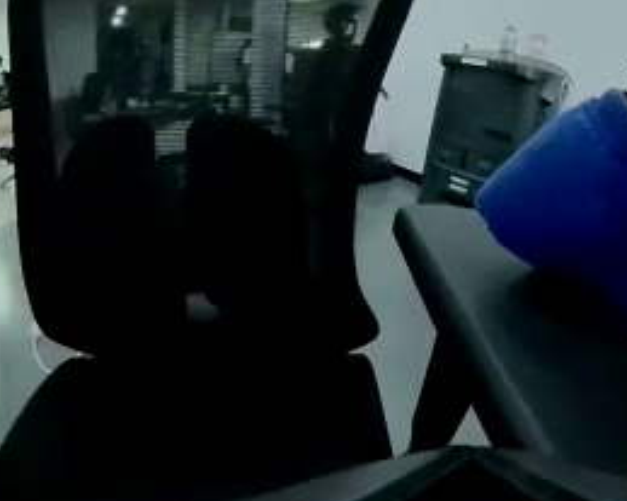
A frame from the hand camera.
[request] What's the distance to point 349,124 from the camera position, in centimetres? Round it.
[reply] 41
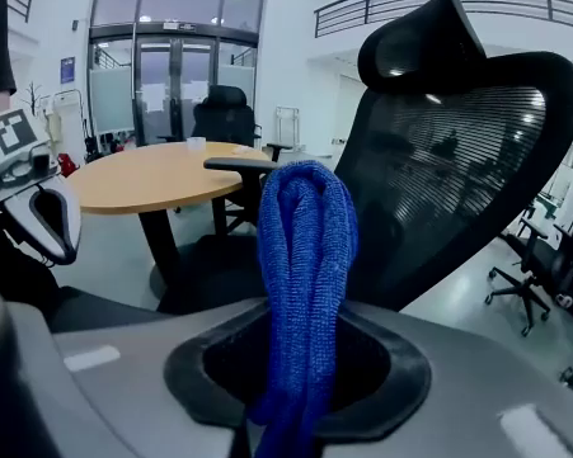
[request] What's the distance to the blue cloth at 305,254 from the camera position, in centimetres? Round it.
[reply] 9
